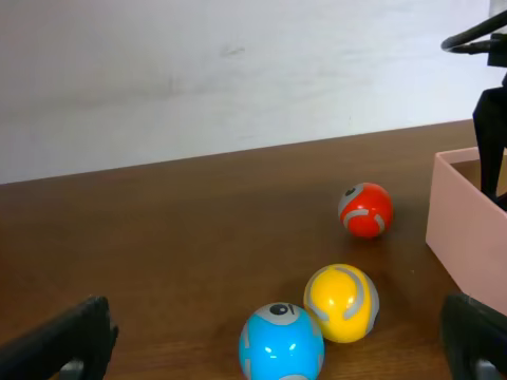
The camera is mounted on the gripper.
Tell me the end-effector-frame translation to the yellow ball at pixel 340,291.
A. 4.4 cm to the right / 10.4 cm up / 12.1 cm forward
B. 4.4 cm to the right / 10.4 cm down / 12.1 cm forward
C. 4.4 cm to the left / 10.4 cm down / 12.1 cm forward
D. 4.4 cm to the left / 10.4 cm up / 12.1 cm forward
B.
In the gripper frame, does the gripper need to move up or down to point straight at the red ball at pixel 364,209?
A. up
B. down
B.
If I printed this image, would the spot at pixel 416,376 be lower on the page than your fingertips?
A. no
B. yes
B.
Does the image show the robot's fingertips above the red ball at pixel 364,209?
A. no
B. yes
A.
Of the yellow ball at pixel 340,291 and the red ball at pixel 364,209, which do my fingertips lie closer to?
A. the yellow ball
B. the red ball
A.
